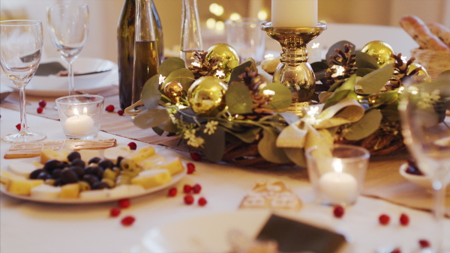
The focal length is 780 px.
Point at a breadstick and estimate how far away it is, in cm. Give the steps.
Location: (421, 34)
Edges: (401, 18), (443, 50)
Size in pixels = sqrt((443 - 401)^2 + (50 - 18)^2) = 53 px
Physical size: about 11.1 cm
Distance from the camera = focal length * physical size / size in pixels = 780 * 11.1 / 53 = 163.4 cm
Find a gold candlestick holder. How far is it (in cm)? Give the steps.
Location: (295, 61)
Edges: (291, 27), (301, 113)
Size in pixels = sqrt((301 - 291)^2 + (113 - 27)^2) = 87 px
Physical size: about 12.8 cm
Distance from the camera = focal length * physical size / size in pixels = 780 * 12.8 / 87 = 114.8 cm
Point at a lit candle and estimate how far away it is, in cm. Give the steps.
Location: (338, 186)
Edges: (327, 172), (352, 202)
Size in pixels = sqrt((352 - 327)^2 + (202 - 172)^2) = 39 px
Physical size: about 4.4 cm
Distance from the camera = focal length * physical size / size in pixels = 780 * 4.4 / 39 = 88.0 cm
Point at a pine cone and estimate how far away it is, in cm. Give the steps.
Location: (342, 63)
Edges: (328, 87), (352, 46)
Size in pixels = sqrt((352 - 328)^2 + (87 - 46)^2) = 48 px
Physical size: about 7.1 cm
Distance from the camera = focal length * physical size / size in pixels = 780 * 7.1 / 48 = 115.4 cm
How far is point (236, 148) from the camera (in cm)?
100.9
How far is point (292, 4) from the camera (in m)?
1.130
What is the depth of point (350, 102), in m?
1.013
